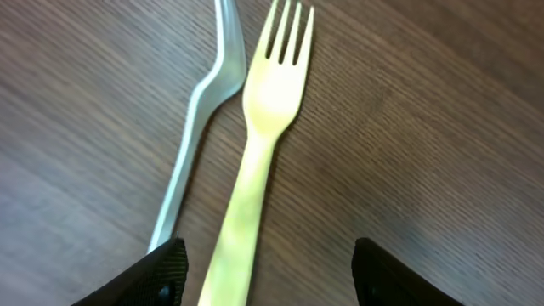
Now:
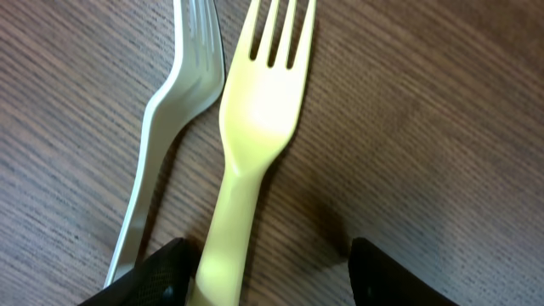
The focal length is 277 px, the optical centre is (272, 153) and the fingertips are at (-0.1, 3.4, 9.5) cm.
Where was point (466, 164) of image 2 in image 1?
[427, 137]
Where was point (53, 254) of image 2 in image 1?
[115, 205]
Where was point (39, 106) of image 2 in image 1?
[107, 92]
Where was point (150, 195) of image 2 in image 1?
[190, 161]
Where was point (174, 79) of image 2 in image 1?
[218, 70]
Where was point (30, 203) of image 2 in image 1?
[98, 166]
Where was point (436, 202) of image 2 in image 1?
[405, 166]
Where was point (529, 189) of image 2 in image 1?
[475, 156]
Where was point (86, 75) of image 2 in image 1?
[143, 69]
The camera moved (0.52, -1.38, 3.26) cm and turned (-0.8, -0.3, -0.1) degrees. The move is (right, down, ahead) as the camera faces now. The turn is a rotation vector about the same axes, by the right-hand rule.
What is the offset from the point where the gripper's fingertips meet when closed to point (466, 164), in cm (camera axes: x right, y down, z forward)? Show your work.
Same point in image 1: (427, 137)
Lens distortion: small
With the camera's turn undone = (427, 137) rotated by (0.8, 0.3, 0.1) degrees = (429, 133)
Shift in x = 429 − 466 = -37 px
Pixels from centre = 429 − 272 = 157 px
Depth = (focal length × move right − pixels from centre × move ahead) / shift = (277 × 0.52 − 157 × 3.26) / (-37) = (144.04 − 511.82) / (-37) = -367.78 / (-37) = 9.9 cm
Right of the camera = (x − centre x) × depth / focal length = (466 − 272) × 9.9 / 277 = 6.9 cm
Down from the camera = (y − centre y) × depth / focal length = (164 − 153) × 9.9 / 277 = 0.4 cm
Offset = (right, down, depth) − fingertips = (6.9, 0.4, 9.9) − (-0.1, 3.4, 9.5) = (7.0, -3.0, 0.4) cm
Between the fingers? no
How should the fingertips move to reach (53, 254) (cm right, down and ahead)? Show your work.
Same point in image 1: (115, 205)
Lens distortion: small
With the camera's turn undone = (115, 205) rotated by (0.8, 0.3, 0.1) degrees = (117, 201)
Shift in x = 117 − 53 = 64 px
Pixels from centre = 117 − 272 = -155 px
Depth = (focal length × move right − pixels from centre × move ahead) / shift = (277 × 0.52 − (-155) × 3.26) / 64 = (144.04 − (-505.3)) / 64 = 649.34 / 64 = 10.1 cm
Right of the camera = (x − centre x) × depth / focal length = (53 − 272) × 10.1 / 277 = -8.0 cm
Down from the camera = (y − centre y) × depth / focal length = (254 − 153) × 10.1 / 277 = 3.7 cm
Offset = (right, down, depth) − fingertips = (-8.0, 3.7, 10.1) − (-0.1, 3.4, 9.5) = (-7.9, 0.3, 0.6) cm
Between the fingers? no
